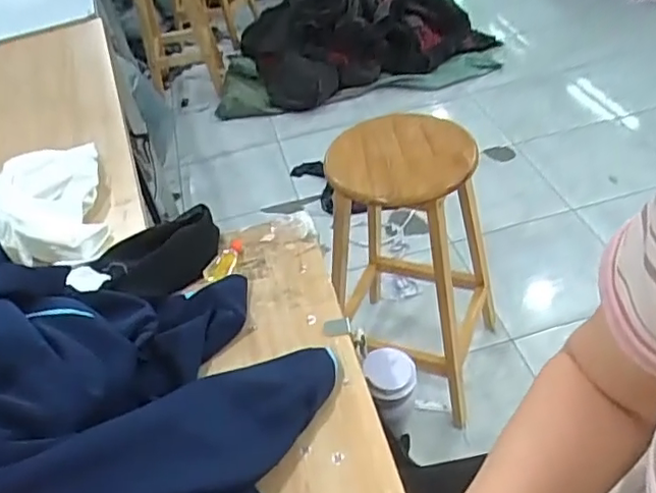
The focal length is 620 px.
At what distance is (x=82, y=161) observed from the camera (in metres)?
0.974

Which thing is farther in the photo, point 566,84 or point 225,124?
point 225,124

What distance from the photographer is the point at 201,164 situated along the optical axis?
7.821 feet

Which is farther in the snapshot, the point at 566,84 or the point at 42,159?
the point at 566,84

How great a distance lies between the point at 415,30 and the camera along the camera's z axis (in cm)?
224.5

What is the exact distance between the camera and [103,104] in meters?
1.145

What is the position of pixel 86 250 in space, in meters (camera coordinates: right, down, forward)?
(-0.341, 0.005, 0.866)

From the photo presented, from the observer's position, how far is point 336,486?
0.534 meters

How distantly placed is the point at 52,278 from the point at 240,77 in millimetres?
2026

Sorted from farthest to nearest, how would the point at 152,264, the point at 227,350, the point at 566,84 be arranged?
the point at 566,84, the point at 152,264, the point at 227,350

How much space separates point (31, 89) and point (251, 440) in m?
1.015

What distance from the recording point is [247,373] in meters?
0.600

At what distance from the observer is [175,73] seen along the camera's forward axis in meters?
2.656

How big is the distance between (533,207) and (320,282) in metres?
1.274

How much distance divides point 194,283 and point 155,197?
132.0 centimetres

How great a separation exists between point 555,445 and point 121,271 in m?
0.533

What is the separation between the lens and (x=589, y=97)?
2104 millimetres

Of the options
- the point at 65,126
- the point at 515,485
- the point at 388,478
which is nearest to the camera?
the point at 515,485

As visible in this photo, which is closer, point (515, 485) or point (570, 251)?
point (515, 485)

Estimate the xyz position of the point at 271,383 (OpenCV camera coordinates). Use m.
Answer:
(-0.053, 0.129, 0.579)

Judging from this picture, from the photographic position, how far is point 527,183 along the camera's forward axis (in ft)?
6.243

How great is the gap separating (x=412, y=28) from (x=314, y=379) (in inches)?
75.89

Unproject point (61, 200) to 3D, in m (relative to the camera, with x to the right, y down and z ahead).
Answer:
(-0.399, -0.069, 0.921)
